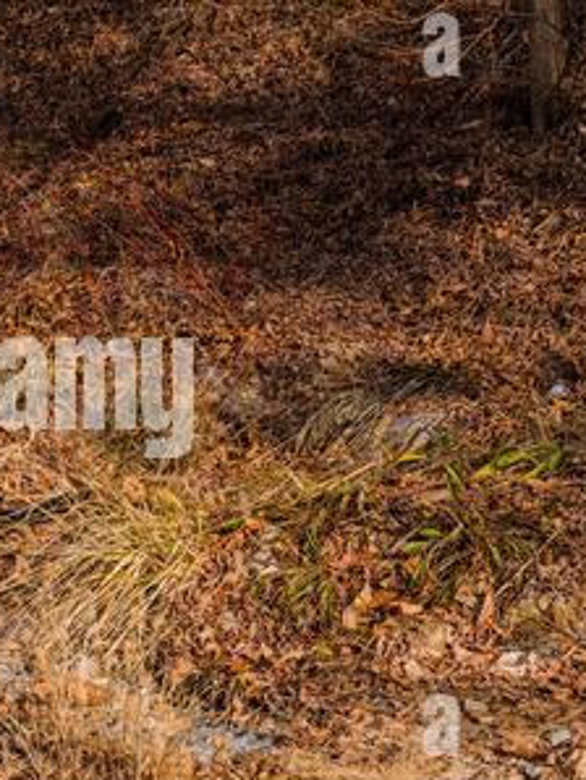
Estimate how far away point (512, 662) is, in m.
6.77
